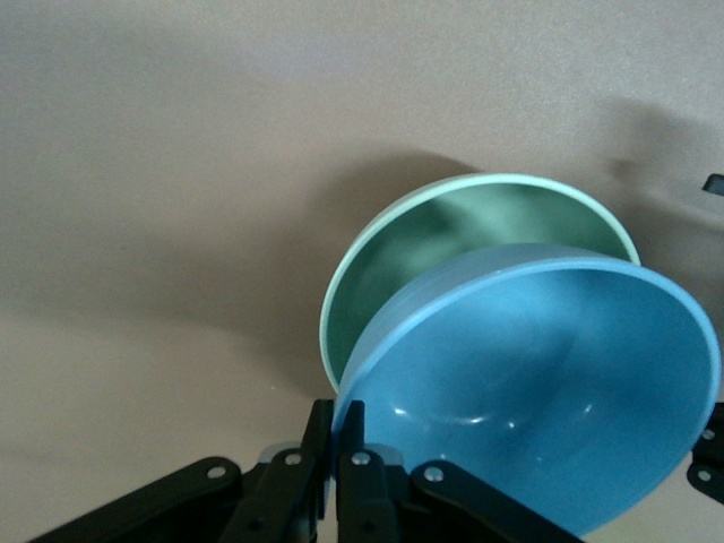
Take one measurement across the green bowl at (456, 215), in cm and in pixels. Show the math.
Real size ≈ 10.4 cm
Edges: (322, 312), (592, 199)
Apparent size = √((592 − 322)² + (312 − 199)²) = 293 px
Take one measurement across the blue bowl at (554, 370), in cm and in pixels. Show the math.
Real size ≈ 11.7 cm
Edges: (379, 311), (698, 434)
Apparent size = √((698 − 379)² + (434 − 311)²) = 342 px
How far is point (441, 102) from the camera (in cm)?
19.2
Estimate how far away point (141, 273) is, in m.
0.22
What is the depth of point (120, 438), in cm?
26.6
